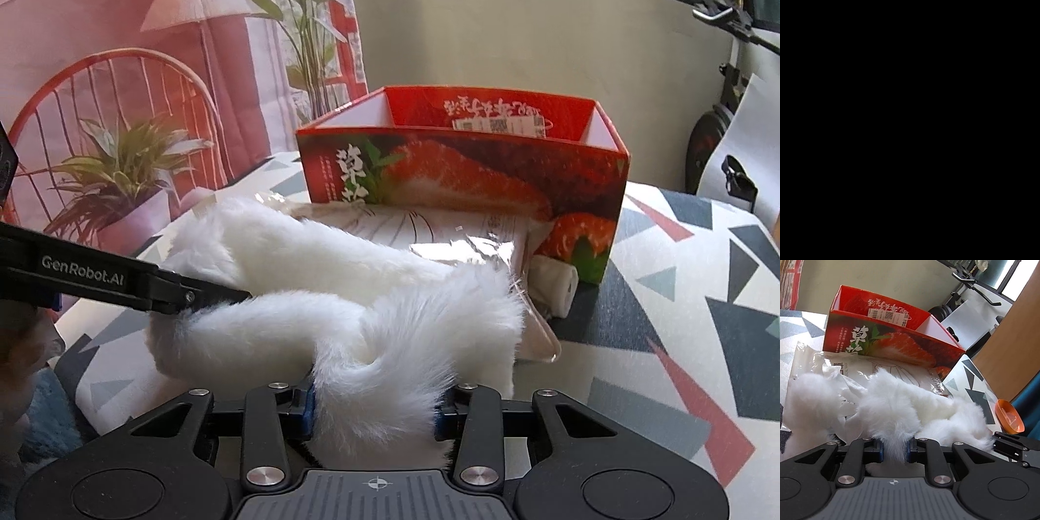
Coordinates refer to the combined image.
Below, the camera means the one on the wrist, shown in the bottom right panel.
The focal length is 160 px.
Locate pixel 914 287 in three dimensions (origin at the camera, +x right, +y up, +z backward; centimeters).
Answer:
(7.9, 112.3, -152.4)

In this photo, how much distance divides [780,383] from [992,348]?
2.749ft

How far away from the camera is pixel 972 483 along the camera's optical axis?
0.055 meters

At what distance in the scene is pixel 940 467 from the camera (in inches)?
2.71

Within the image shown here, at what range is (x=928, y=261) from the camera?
1.314m

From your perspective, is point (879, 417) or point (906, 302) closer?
point (879, 417)

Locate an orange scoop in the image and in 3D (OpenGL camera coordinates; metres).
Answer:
(1009, 417), at (0.372, -0.098, -0.513)

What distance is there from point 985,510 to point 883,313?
517 mm

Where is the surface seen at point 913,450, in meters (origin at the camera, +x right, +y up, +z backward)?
(0.003, -0.038, -0.097)

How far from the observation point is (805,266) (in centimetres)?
94.3

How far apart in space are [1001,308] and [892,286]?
43.69 inches

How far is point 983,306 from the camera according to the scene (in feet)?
4.496

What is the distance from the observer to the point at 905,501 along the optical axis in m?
0.047

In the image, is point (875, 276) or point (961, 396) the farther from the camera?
point (875, 276)

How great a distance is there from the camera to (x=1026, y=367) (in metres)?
0.558

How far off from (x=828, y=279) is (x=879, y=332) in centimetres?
148.9

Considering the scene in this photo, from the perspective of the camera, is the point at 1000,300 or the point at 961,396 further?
the point at 1000,300

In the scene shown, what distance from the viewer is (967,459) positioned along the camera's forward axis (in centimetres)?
7.5
